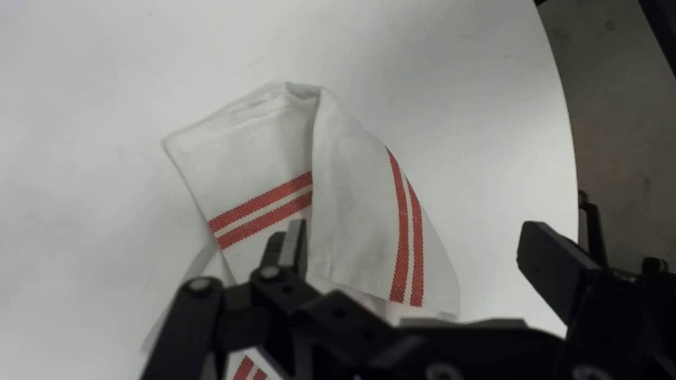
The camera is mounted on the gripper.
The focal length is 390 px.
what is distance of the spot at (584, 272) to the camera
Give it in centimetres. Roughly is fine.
Around 13 centimetres.
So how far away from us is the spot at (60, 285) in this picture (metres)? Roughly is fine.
0.28 metres, roughly.
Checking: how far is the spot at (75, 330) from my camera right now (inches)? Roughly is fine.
The spot at (75, 330) sits about 11 inches away.
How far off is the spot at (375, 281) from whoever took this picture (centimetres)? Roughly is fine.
The depth is 29 centimetres.
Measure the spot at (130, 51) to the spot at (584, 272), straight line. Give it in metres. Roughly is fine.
I'd say 0.31 metres.
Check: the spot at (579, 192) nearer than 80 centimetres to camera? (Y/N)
N
